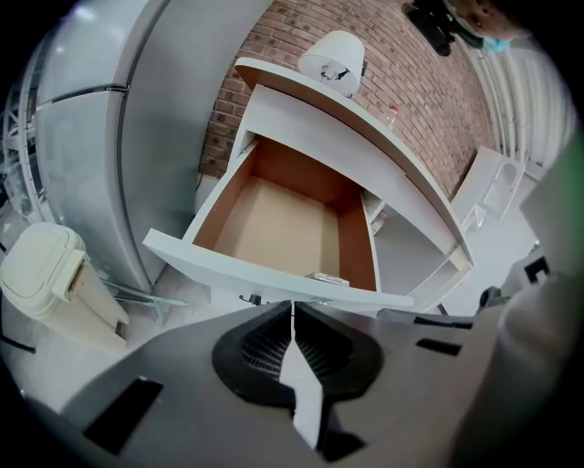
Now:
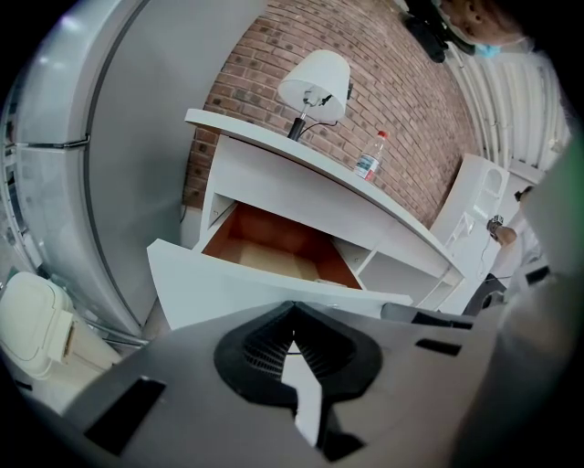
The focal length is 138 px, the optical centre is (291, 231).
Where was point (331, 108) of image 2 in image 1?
[347, 82]
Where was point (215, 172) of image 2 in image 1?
[249, 113]
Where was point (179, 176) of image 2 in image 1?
[198, 143]
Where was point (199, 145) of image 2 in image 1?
[218, 115]
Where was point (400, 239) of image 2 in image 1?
[408, 194]
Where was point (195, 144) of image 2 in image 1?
[214, 115]
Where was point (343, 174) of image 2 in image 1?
[355, 109]
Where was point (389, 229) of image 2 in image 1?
[397, 181]
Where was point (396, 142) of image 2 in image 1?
[410, 124]
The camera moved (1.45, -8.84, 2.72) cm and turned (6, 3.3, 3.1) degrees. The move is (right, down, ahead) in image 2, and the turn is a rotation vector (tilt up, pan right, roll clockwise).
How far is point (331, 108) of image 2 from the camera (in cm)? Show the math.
In image 1: (347, 82)
Lens distortion: too large to triangulate
Depth: about 37.1 cm
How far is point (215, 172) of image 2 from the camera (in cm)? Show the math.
In image 1: (249, 113)
Lens distortion: too large to triangulate
Depth: about 16.7 cm
